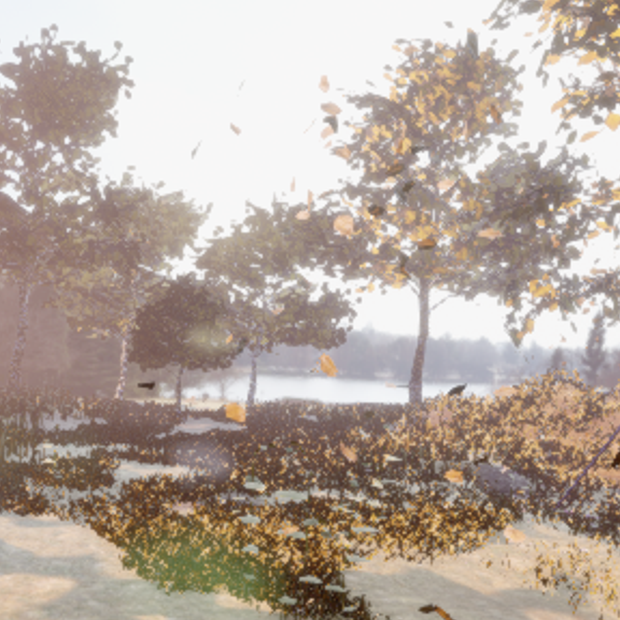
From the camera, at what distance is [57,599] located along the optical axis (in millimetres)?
11206

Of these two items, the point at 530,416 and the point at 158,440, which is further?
the point at 530,416

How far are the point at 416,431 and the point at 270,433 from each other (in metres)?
11.0

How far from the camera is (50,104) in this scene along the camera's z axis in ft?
157

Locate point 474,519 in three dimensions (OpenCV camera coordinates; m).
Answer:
(4.46, 5.97, 19.59)

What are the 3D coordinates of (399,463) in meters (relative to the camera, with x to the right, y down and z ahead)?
(3.74, 6.95, 30.72)

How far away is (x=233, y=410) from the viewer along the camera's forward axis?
21.5 feet

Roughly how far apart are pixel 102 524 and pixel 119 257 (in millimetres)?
37555

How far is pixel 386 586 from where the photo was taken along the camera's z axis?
14.1 meters

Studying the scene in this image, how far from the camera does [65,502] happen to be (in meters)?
18.9

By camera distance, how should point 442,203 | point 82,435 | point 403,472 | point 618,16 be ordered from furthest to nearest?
point 442,203
point 618,16
point 82,435
point 403,472

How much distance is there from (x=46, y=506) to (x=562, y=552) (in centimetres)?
1360

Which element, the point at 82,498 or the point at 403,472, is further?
the point at 403,472

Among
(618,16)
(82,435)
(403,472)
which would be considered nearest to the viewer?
(403,472)

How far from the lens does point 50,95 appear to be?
160ft

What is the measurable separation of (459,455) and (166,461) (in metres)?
14.6

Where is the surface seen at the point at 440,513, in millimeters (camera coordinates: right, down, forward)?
(3613, 5954, 20035)

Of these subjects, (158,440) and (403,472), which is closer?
(403,472)

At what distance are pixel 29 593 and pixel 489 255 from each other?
60.0 metres

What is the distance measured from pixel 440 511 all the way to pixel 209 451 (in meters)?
11.0

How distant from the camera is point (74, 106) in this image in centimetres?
5041

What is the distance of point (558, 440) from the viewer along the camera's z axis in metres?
41.1

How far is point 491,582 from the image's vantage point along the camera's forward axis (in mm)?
15640
